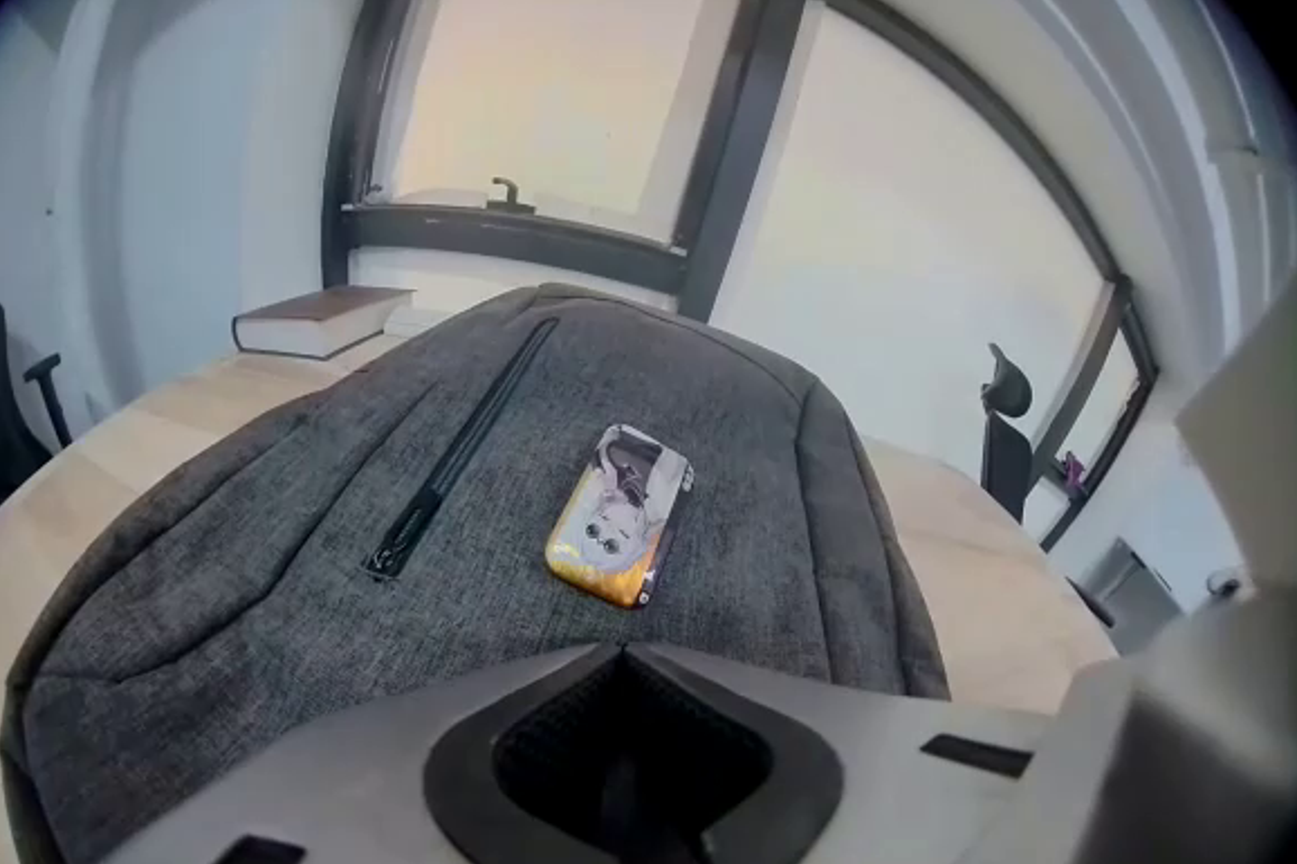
**Question:** Looking at the small printed tag, how wide is it in cm?
**Answer:** 4.0cm

